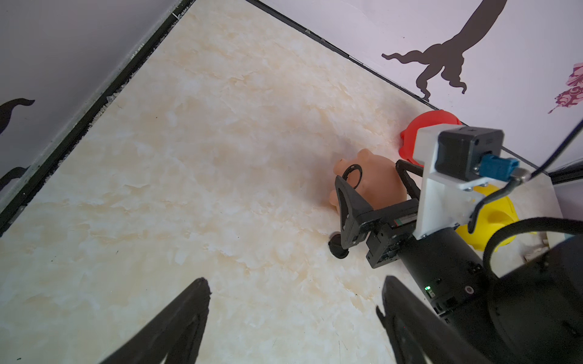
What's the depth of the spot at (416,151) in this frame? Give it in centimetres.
Its depth is about 17.4 centimetres.

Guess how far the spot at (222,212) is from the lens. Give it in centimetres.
It's roughly 29.4 centimetres from the lens.

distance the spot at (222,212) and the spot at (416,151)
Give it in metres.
About 0.250 metres, straight-line.

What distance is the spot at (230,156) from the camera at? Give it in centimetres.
32.4 centimetres from the camera.

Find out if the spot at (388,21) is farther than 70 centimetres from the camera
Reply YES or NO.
NO

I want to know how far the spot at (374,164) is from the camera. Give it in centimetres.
Estimated at 29.4 centimetres.

